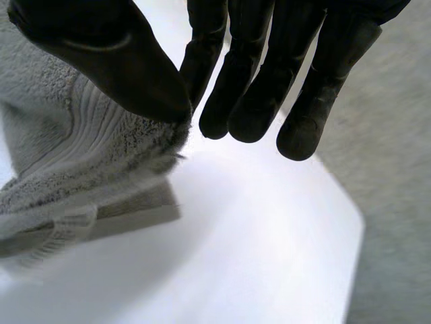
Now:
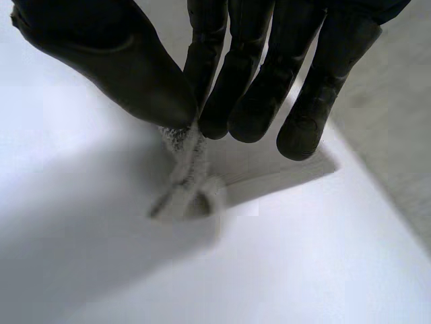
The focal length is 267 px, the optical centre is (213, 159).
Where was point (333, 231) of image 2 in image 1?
[254, 168]
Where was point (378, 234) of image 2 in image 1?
[292, 168]
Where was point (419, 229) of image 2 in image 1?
[327, 162]
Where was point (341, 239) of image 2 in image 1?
[259, 173]
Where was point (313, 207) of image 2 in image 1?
[239, 153]
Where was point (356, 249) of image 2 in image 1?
[272, 178]
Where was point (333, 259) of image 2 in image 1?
[251, 186]
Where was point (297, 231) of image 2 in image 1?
[225, 169]
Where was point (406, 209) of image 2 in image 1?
[318, 148]
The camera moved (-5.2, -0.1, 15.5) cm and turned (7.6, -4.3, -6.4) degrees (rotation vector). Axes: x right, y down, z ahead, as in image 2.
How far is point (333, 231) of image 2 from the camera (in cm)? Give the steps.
In image 1: (254, 168)
Lens distortion: small
Without the rotation = (254, 168) rotated by (-7.6, 4.3, 6.4) degrees = (272, 210)
Disparity in x = 272 - 333 = -61 px
Pixels from centre = 272 - 213 = 59 px
Depth = (focal length · move right - pixels from centre · move ahead) / disparity = (267 · (-5.2) - 59 · 15.5) / (-61) = (-1388.4 - 914.5) / (-61) = -2302.9 / (-61) = 37.8 cm
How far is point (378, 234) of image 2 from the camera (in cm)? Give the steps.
In image 1: (292, 168)
Lens distortion: small
Without the rotation = (292, 168) rotated by (-7.6, 4.3, 6.4) degrees = (312, 215)
Disparity in x = 312 - 378 = -66 px
Pixels from centre = 312 - 213 = 99 px
Depth = (focal length · move right - pixels from centre · move ahead) / disparity = (267 · (-5.2) - 99 · 15.5) / (-66) = (-1388.4 - 1534.5) / (-66) = -2922.9 / (-66) = 44.3 cm
